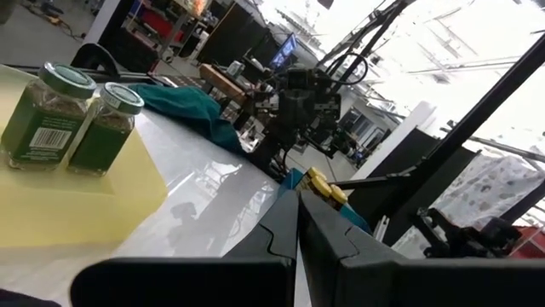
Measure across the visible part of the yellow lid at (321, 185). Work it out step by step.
Actual size ≈ 4.9 cm
Endpoints: (314, 177), (329, 195)
Size in pixels = √((329 - 314)² + (195 - 177)²) = 23 px
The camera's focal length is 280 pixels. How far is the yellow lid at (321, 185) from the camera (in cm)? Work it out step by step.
Depth = focal length × actual size / size in pixels = 280 × 4.9 / 23 = 59.7 cm
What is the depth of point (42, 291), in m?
0.217
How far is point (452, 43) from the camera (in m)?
3.869
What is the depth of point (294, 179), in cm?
70.5
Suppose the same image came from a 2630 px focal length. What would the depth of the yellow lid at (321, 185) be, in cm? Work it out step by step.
Depth = focal length × actual size / size in pixels = 2630 × 4.9 / 23 = 560.3 cm
